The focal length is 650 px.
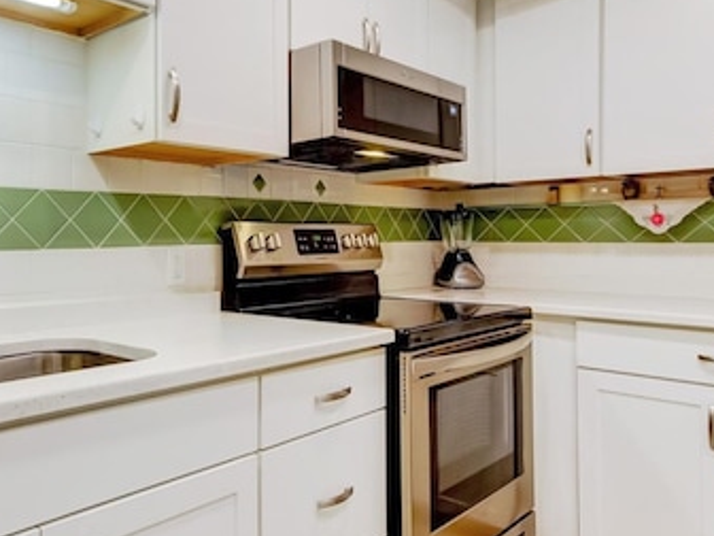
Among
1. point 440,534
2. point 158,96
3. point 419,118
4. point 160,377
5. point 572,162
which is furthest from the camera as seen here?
point 572,162

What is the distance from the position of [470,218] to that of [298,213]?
1.11 meters

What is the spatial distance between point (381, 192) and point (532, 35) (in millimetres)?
861

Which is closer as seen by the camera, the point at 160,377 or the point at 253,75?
the point at 160,377

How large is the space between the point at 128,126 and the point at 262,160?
523 mm

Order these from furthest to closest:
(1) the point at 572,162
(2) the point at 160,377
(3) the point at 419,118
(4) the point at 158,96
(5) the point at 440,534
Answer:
1. (1) the point at 572,162
2. (3) the point at 419,118
3. (5) the point at 440,534
4. (4) the point at 158,96
5. (2) the point at 160,377

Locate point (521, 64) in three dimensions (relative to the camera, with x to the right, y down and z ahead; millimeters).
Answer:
(650, -829, 2725)

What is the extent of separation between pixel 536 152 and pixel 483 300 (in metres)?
0.68

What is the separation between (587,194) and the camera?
283 cm

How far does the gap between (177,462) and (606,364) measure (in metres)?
1.50

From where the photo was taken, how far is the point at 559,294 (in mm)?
2769

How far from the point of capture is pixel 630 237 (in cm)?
276

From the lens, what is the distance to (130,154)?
1697mm

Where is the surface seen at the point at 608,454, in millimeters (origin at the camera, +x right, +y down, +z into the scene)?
(754, 563, 2217)

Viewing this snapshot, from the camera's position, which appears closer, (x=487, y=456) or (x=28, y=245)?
(x=28, y=245)

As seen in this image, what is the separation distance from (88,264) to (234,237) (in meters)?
0.47

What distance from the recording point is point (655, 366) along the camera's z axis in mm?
2112

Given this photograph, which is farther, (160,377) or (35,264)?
(35,264)

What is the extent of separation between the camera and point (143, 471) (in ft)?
3.56

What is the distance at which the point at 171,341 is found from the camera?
1.43 meters

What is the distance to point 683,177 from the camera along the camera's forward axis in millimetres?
2625

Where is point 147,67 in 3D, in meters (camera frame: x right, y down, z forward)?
(-0.51, -0.49, 1.49)

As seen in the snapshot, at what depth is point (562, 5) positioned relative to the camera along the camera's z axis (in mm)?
2609
